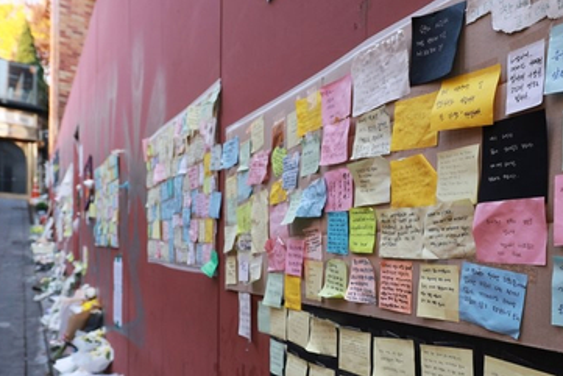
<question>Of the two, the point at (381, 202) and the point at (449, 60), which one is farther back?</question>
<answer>the point at (381, 202)</answer>
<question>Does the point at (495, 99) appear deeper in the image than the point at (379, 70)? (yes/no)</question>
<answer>no</answer>
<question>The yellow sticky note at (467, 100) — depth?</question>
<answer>56.6 cm</answer>
